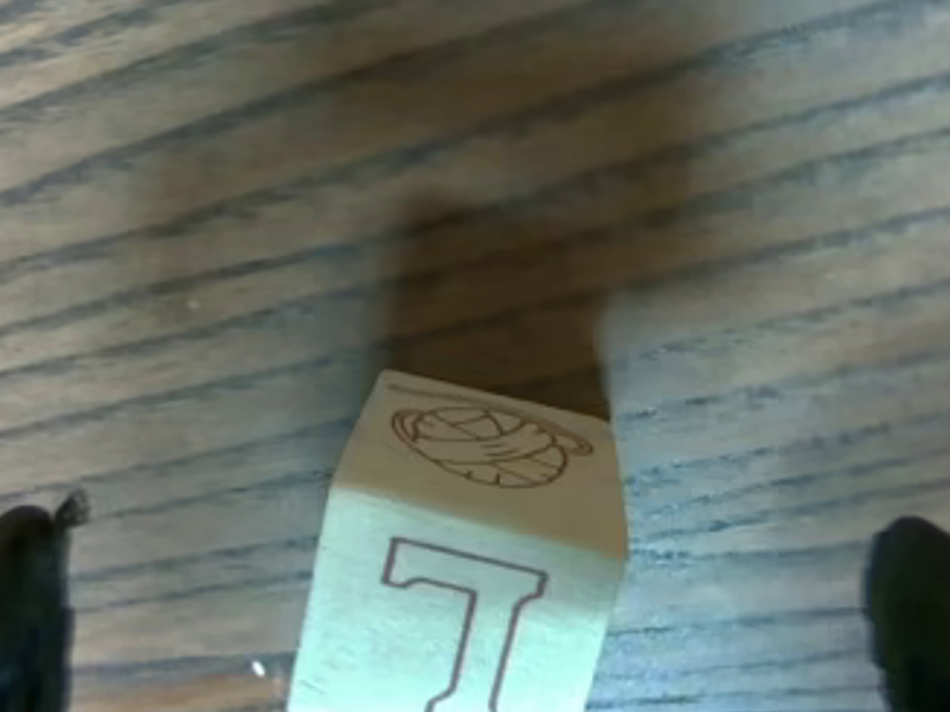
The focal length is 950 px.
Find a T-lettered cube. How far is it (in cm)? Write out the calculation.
Position in the image: (477, 536)
Edges: (322, 540), (610, 607)
Size in pixels = sqrt((610 - 322)^2 + (607 - 540)^2) = 296 px
Physical size ≈ 2.9 cm
Distance = focal length * physical size / size in pixels = 950 * 2.9 / 296 = 9.3 cm
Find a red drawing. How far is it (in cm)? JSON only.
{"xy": [504, 585], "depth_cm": 9.0}
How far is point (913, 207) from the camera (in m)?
0.112
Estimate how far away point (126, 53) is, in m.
0.114
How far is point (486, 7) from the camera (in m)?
0.110
